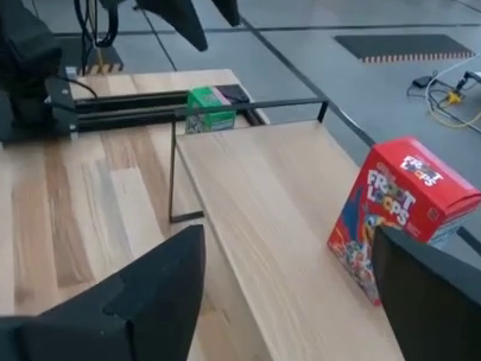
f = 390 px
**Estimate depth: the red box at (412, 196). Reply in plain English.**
The red box at (412, 196) sits about 26.0 centimetres away.

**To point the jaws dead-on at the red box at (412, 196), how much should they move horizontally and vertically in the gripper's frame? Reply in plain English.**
The in-plane displacement from the gripper axis to the red box at (412, 196) amounts to 9.6 centimetres to the right and 4.8 centimetres down.

